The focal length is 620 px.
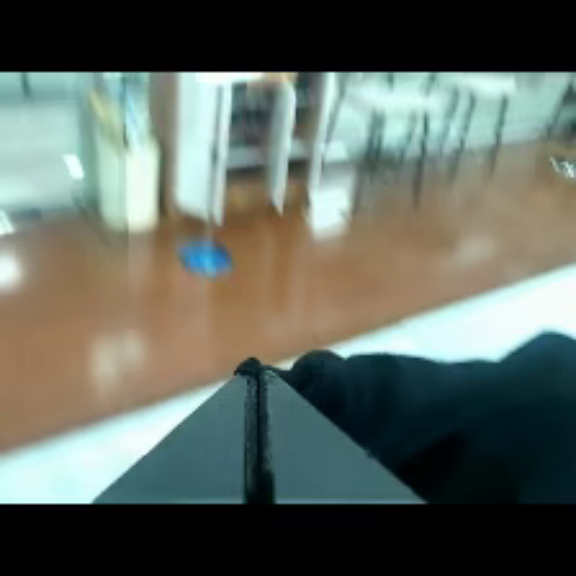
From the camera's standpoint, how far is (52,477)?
0.841 meters

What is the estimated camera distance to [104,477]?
0.849 m

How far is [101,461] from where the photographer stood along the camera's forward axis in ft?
2.863

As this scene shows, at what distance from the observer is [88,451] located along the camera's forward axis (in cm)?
88.6

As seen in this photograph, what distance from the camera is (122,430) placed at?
929 millimetres

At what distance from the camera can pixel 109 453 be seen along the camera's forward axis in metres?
0.887
